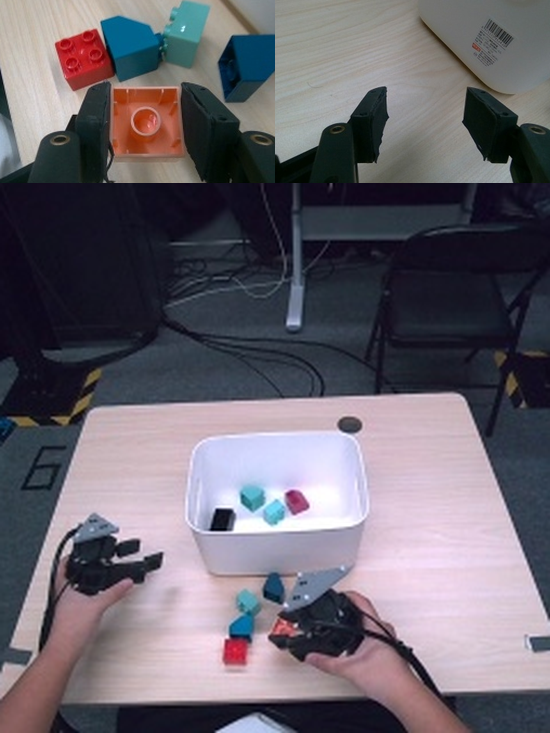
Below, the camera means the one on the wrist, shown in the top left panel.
Q: Estimate the actual length of the light green brick located at (185, 31). I need it in cm.
A: 4.3
Q: the light green brick located at (185, 31), width
I need it in cm.
A: 2.2
Q: Depth to the dark teal sloped brick located at (129, 47), please. I need it in cm.
A: 14.2
